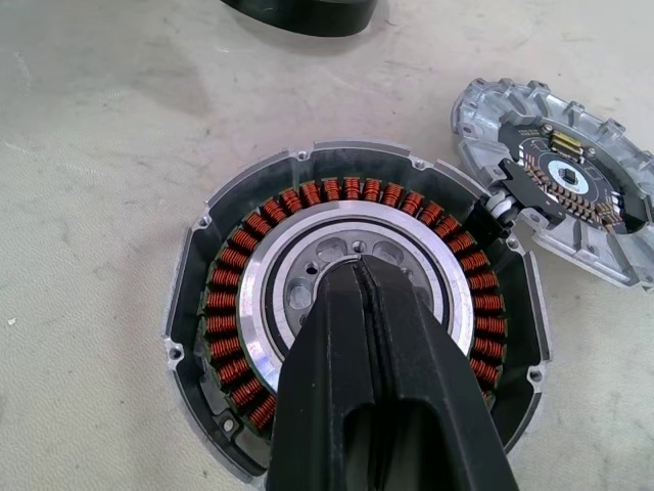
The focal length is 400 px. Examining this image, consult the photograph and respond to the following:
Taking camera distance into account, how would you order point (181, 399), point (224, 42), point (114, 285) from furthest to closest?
point (224, 42) > point (114, 285) > point (181, 399)

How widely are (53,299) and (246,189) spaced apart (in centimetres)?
6.8

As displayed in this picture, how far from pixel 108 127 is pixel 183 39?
2.15 inches

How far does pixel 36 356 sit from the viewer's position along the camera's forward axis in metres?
0.11

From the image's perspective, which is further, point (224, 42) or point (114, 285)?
point (224, 42)

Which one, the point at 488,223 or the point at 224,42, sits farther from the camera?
the point at 224,42

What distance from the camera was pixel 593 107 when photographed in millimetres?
179

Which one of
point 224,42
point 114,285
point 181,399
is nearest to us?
point 181,399

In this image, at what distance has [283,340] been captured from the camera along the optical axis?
101 millimetres

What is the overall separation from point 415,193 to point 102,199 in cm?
10.6

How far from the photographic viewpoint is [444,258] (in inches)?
4.51

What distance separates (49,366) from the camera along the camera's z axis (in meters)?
0.11

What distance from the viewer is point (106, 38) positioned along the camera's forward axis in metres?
0.17

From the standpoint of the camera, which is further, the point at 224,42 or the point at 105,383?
the point at 224,42

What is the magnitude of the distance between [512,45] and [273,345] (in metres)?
0.19

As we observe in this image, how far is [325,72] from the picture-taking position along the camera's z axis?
177 mm

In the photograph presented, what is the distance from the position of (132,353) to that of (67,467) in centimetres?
3.1

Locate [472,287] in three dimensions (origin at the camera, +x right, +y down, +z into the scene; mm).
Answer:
(42, 12, 112)

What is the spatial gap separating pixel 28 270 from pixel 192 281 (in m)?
0.06

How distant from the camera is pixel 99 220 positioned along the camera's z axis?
0.14 meters

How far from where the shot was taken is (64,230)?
132 mm

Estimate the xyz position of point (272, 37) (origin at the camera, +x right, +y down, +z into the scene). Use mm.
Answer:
(-23, -94, 182)

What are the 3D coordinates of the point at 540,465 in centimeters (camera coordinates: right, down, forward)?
(5.9, 6.0, 10.8)
